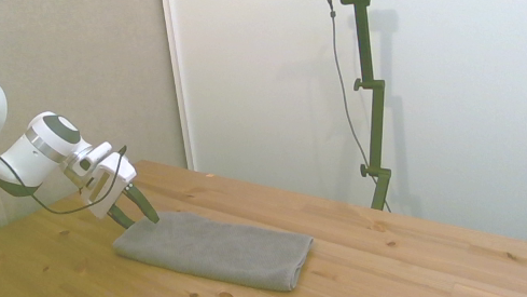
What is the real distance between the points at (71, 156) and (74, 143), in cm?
5.9
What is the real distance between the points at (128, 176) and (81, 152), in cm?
12.8
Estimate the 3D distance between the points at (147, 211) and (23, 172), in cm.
26.1
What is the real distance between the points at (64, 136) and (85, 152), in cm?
9.5
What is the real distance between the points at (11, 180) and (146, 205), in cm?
27.2
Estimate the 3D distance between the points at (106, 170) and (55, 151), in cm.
11.2
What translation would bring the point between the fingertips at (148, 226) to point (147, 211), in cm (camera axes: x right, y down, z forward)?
0.3, -4.2, -3.8
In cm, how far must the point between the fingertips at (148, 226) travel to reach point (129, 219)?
5.8
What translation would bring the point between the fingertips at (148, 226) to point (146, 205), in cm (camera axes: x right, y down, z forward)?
0.0, -5.3, -3.3
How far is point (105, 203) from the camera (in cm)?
96.0
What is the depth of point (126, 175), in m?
0.88
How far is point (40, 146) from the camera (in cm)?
83.5
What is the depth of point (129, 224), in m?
0.97
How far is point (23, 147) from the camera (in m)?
0.84
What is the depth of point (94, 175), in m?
0.92
